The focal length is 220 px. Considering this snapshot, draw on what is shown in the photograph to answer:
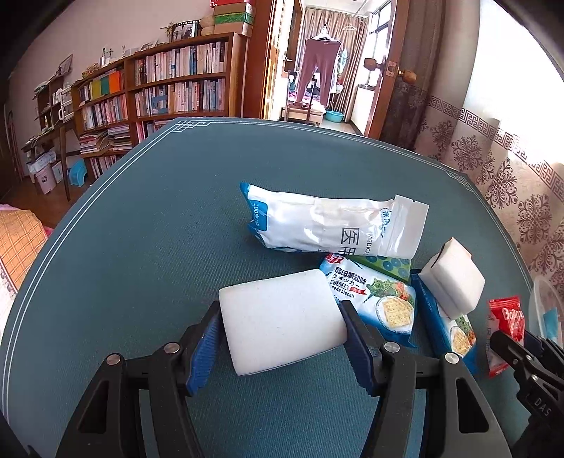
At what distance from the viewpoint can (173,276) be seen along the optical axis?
0.156 meters

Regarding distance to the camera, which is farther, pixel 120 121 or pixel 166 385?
pixel 120 121

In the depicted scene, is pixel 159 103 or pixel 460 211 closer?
pixel 460 211

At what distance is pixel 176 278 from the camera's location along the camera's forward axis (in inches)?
6.11

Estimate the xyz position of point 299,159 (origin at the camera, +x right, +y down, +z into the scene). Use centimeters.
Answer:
(2.3, -13.0, 30.0)

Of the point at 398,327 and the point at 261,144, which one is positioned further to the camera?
the point at 261,144

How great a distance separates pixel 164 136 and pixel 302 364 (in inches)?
17.10

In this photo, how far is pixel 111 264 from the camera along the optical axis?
152mm

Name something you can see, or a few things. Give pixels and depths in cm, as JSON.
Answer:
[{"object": "white sponge", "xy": [280, 322], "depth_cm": 9.7}, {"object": "white medical bag", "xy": [328, 225], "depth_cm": 14.5}]

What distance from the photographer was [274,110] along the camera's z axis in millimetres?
2442

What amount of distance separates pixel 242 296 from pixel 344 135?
0.422m

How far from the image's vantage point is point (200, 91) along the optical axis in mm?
1001

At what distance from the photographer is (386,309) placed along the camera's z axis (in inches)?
5.22

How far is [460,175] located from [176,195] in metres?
0.625

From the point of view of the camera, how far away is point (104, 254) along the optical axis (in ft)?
0.516

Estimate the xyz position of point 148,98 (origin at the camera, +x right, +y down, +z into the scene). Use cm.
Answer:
(-92.4, -102.0, 100.4)

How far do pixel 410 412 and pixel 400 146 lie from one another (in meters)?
1.052

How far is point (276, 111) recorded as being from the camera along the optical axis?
2.560 meters
